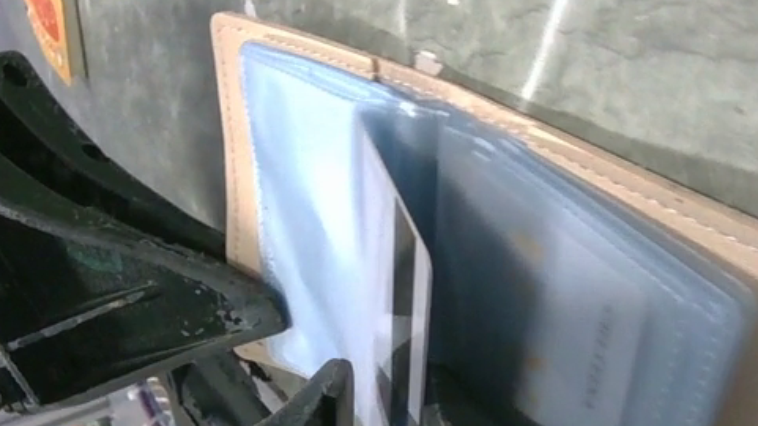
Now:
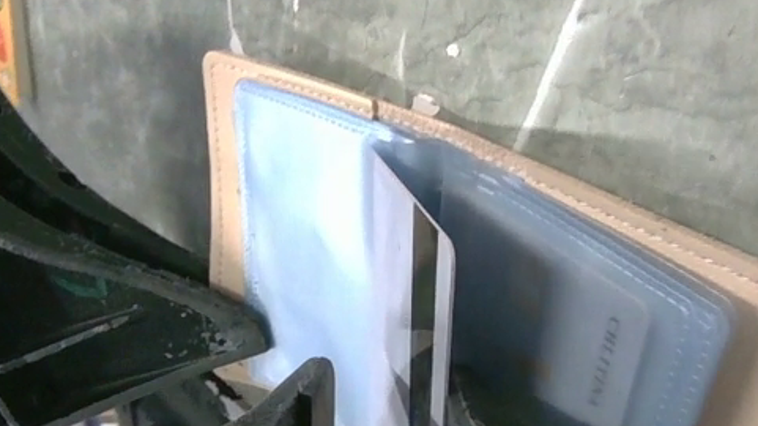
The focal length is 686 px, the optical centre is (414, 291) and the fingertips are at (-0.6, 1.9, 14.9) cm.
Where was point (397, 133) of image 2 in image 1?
[397, 95]
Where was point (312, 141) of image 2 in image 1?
[315, 107]
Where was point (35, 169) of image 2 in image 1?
[57, 142]
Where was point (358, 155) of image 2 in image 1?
[353, 120]
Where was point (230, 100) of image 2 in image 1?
[237, 65]
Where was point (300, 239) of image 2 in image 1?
[309, 213]
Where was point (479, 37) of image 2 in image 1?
out of view
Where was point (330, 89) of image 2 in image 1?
[332, 48]
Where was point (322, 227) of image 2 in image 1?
[328, 201]
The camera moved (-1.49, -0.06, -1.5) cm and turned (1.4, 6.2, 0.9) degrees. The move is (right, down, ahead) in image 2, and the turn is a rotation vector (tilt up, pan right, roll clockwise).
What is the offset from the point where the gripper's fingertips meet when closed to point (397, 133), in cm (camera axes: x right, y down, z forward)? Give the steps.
Same point in image 1: (397, 95)
Lens distortion: small
Without the rotation = (397, 95) rotated by (-1.4, -6.2, -0.9) degrees = (320, 112)
Shift in x = 320 − 397 = -77 px
Pixels from centre = 320 − 414 = -94 px
Depth = (focal length × move right − pixels from centre × move ahead) / shift = (686 × (-1.49) − (-94) × (-1.5)) / (-77) = (-1022.14 − 141) / (-77) = -1163.14 / (-77) = 15.1 cm
Right of the camera = (x − centre x) × depth / focal length = (397 − 414) × 15.1 / 686 = -0.4 cm
Down from the camera = (y − centre y) × depth / focal length = (133 − 291) × 15.1 / 686 = -3.5 cm
Offset = (right, down, depth) − fingertips = (-0.4, -3.5, 15.1) − (-0.6, 1.9, 14.9) = (0.2, -5.4, 0.2) cm
Between the fingers? no
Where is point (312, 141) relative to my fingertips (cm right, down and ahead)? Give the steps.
Same point in image 1: (315, 107)
Lens distortion: small
Without the rotation = (315, 107) rotated by (-1.4, -6.2, -0.9) degrees = (236, 123)
Shift in x = 236 − 312 = -76 px
Pixels from centre = 236 − 414 = -178 px
Depth = (focal length × move right − pixels from centre × move ahead) / shift = (686 × (-1.49) − (-178) × (-1.5)) / (-76) = (-1022.14 − 267) / (-76) = -1289.14 / (-76) = 17.0 cm
Right of the camera = (x − centre x) × depth / focal length = (312 − 414) × 17.0 / 686 = -2.5 cm
Down from the camera = (y − centre y) × depth / focal length = (141 − 291) × 17.0 / 686 = -3.7 cm
Offset = (right, down, depth) − fingertips = (-2.5, -3.7, 17.0) − (-0.6, 1.9, 14.9) = (-1.9, -5.6, 2.1) cm
Between the fingers? no
